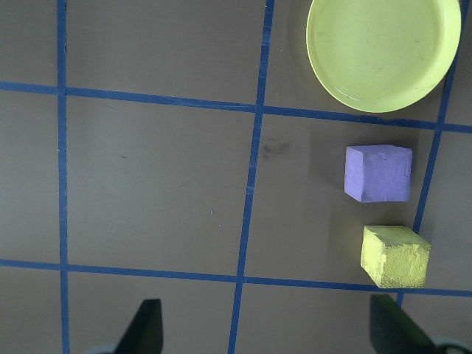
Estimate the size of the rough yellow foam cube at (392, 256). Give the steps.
Actual size ≈ 8.5 cm
Opposite edges: (361, 256), (428, 256)
Apparent size = 428 − 361 = 67 px
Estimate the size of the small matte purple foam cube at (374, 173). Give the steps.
Actual size ≈ 7.5 cm
Opposite edges: (345, 173), (410, 173)
Apparent size = 410 − 345 = 65 px
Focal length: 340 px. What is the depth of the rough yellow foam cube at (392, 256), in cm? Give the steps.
Distance from the camera = focal length × actual size / apparent size = 340 × 8.5 / 67 = 43.1 cm
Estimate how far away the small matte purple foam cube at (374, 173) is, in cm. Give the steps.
Distance from the camera = focal length × actual size / apparent size = 340 × 7.5 / 65 = 39.2 cm
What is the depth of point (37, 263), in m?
0.468
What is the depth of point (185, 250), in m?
0.471
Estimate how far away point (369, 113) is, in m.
0.437
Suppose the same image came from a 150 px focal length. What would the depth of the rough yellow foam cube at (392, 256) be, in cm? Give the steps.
Distance from the camera = focal length × actual size / apparent size = 150 × 8.5 / 67 = 19.0 cm
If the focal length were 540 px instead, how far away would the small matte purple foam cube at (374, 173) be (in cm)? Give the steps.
Distance from the camera = focal length × actual size / apparent size = 540 × 7.5 / 65 = 62.3 cm
